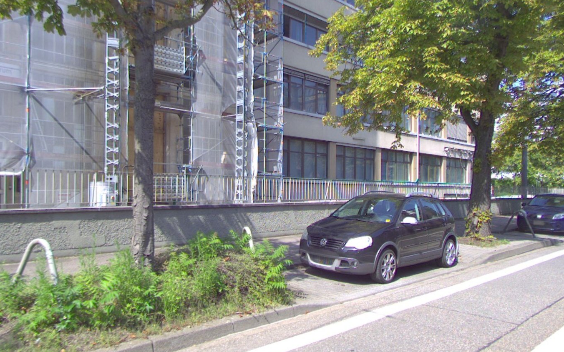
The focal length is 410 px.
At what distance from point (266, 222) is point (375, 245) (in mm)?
5106

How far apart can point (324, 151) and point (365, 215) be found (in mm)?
20819

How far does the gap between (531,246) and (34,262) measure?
40.7 ft

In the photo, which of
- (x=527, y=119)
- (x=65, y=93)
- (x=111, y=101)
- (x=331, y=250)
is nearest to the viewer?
(x=331, y=250)

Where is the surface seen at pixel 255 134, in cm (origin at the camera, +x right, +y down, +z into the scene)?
(-115, -167, 1748)

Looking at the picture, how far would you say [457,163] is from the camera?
144 ft

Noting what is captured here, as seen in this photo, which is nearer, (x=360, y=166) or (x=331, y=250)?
(x=331, y=250)

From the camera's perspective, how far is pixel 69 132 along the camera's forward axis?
11951 mm

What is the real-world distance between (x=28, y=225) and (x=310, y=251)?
5258 mm

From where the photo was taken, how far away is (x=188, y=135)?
50.6 feet

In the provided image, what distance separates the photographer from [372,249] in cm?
715

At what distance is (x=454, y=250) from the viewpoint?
920 cm

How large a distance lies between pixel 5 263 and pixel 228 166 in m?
10.4

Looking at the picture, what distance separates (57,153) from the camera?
11.8 meters

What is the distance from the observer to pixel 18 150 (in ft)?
36.1

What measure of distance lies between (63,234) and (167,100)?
25.7ft

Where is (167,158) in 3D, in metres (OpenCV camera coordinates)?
(-4.55, -0.69, 15.99)

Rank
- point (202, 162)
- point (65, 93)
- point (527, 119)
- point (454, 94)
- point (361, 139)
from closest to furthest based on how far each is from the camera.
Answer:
point (454, 94)
point (65, 93)
point (202, 162)
point (527, 119)
point (361, 139)

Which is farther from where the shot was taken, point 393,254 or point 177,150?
point 177,150

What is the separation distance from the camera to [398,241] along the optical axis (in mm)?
7475

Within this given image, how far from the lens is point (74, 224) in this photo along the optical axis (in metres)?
7.89

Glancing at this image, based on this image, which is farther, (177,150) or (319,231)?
(177,150)

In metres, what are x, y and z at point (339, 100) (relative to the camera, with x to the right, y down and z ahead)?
(1.89, -2.44, 14.32)
